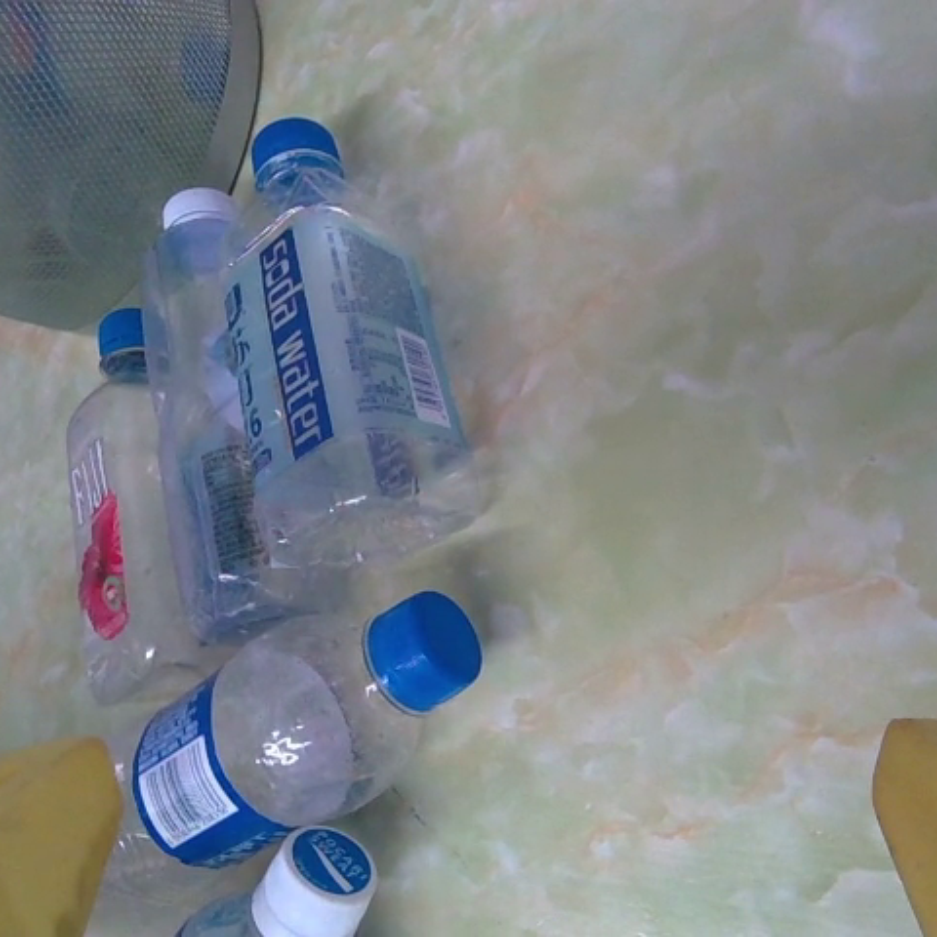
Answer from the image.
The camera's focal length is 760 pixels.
Does the white-cap bottle @ (315, 889) have to move left or right to be centred horizontally in the picture? Return JSON. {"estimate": "right"}
with the gripper stationary, does the blue-labelled bottle @ (364, 473) need to move left to line up with it? Return JSON. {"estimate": false}
Would the gripper's fingertips pass the blue-labelled bottle @ (364, 473) on a forward move of 20 centimeters? Return JSON. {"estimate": true}
